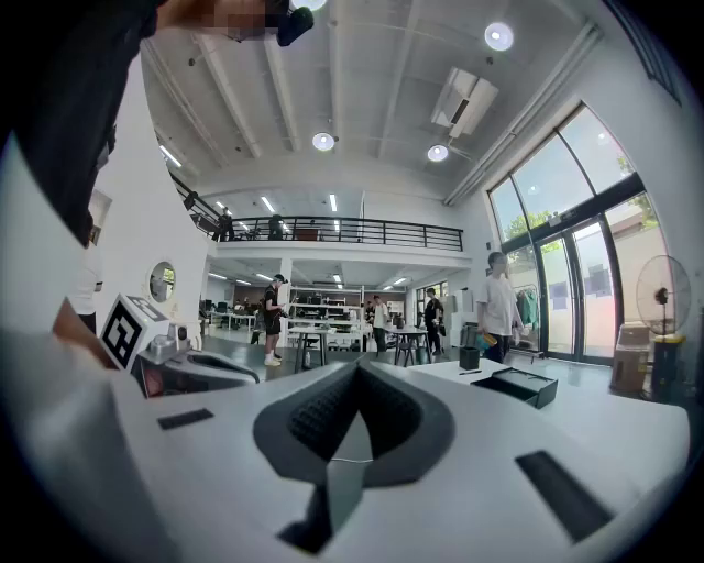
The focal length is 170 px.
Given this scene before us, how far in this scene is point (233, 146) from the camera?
4.192 meters

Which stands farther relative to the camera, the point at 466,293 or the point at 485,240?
the point at 466,293

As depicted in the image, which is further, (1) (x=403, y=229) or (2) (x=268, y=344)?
(1) (x=403, y=229)

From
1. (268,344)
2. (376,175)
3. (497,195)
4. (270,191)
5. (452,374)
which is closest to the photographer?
(452,374)

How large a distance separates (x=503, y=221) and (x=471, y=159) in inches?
81.12

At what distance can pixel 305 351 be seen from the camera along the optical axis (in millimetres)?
2743

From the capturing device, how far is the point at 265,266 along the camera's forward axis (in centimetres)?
600.7

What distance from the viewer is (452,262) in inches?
178.63

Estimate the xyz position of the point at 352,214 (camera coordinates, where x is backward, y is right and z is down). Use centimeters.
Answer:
(-737.8, -25.1, -297.1)

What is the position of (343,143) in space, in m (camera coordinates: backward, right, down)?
(-4.656, -0.479, -4.558)

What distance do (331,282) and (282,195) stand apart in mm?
4357

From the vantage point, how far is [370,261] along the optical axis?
14.185ft

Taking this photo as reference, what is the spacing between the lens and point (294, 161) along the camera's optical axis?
196.64 inches

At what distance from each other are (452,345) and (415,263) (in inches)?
110.43

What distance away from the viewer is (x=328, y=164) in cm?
506.5

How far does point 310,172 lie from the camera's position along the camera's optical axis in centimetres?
503.1

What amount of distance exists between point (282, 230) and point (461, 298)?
232.54 inches

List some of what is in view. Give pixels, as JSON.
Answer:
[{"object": "box", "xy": [519, 387]}]
